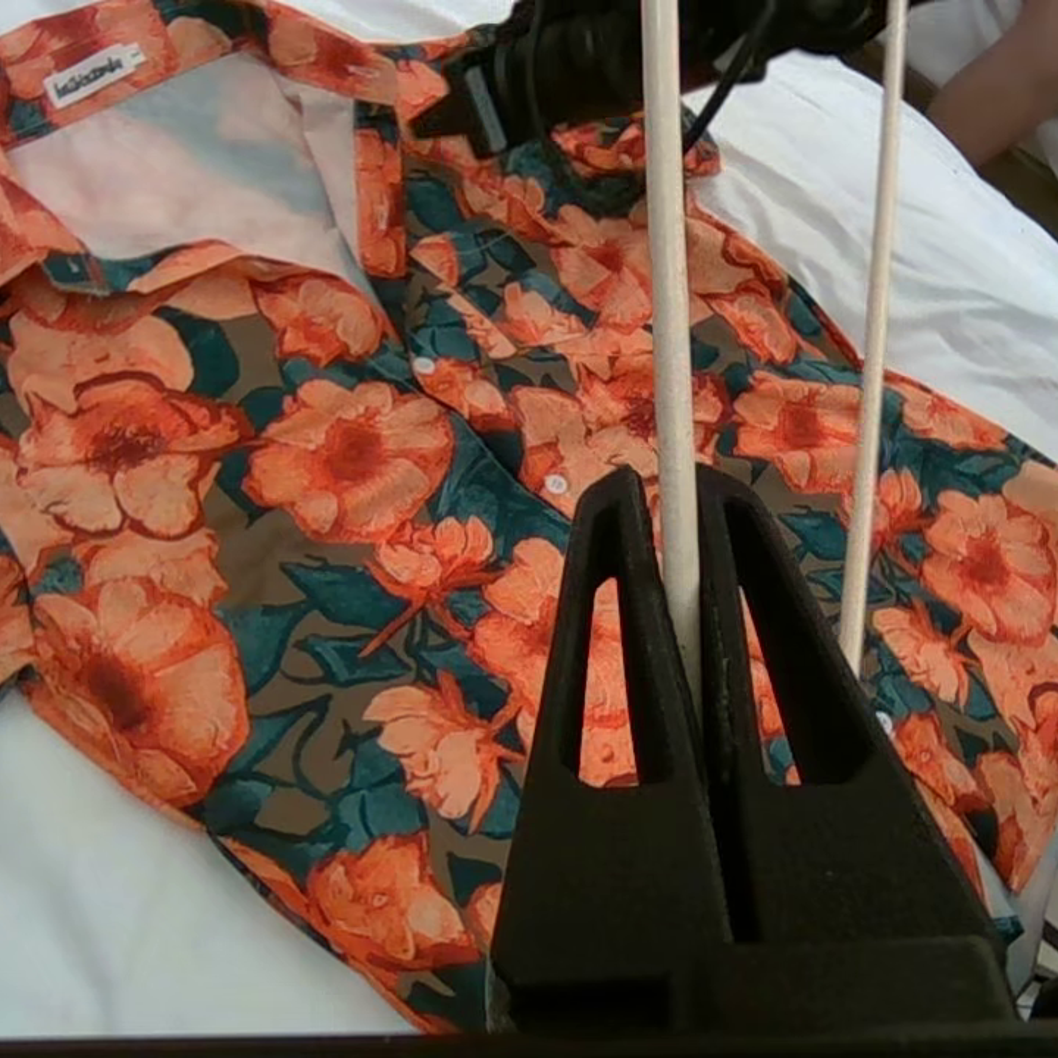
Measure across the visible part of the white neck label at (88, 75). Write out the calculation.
Physical size ≈ 5.9 cm
Edge pixels: (49, 95), (142, 50)
Apparent size = √((142 - 49)² + (95 - 50)²) = 103 px
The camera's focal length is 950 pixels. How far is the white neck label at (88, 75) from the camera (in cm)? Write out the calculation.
Distance from the camera = focal length × physical size / apparent size = 950 × 5.9 / 103 = 54.4 cm
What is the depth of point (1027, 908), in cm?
47.5
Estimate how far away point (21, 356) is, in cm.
45.8
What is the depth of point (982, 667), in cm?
53.5
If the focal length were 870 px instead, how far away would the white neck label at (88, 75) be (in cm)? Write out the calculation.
Distance from the camera = focal length × physical size / apparent size = 870 × 5.9 / 103 = 49.8 cm
